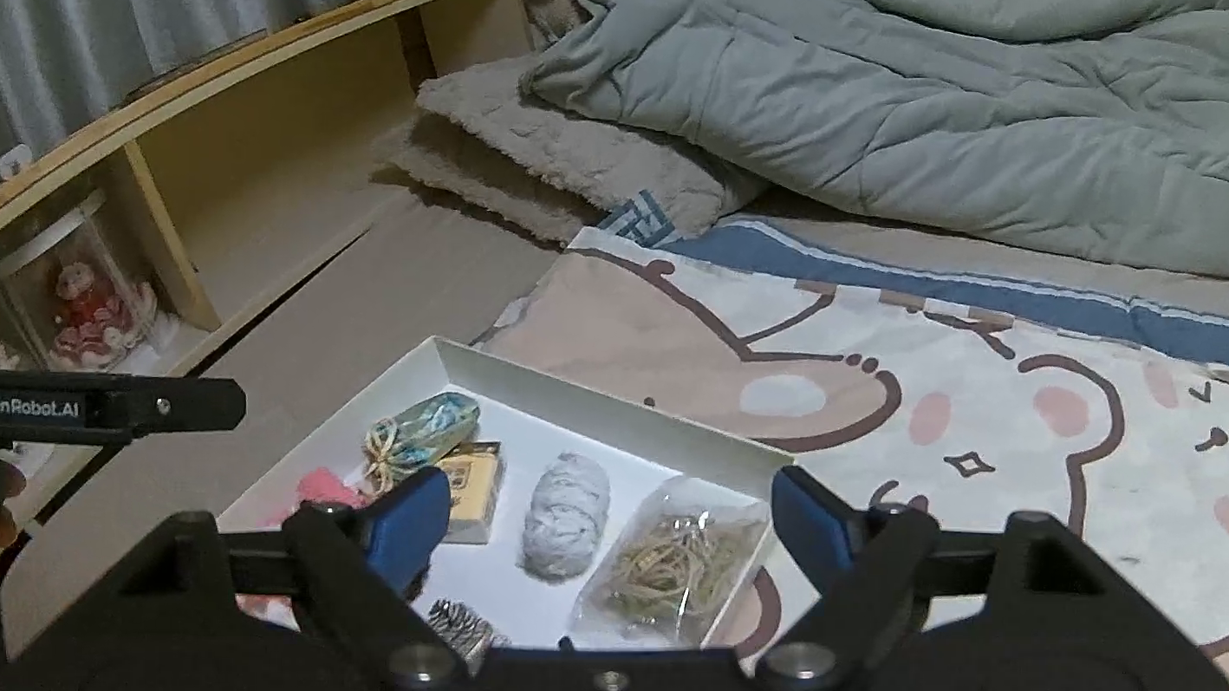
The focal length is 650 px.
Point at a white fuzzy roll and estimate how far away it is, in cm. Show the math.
Pixel: (566, 518)
Endpoints: (529, 507), (603, 529)
Span in pixels = sqrt((603 - 529)**2 + (529 - 507)**2) = 77 px
True span ~ 4.7 cm
Depth = focal length * true span / span in pixels = 650 * 4.7 / 77 = 39.7 cm
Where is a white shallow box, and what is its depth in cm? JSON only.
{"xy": [537, 417], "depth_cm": 50.0}
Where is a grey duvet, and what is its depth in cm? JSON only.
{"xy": [1110, 127], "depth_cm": 55.6}
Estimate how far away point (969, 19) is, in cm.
75.0
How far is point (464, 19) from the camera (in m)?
1.07
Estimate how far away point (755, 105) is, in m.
0.66
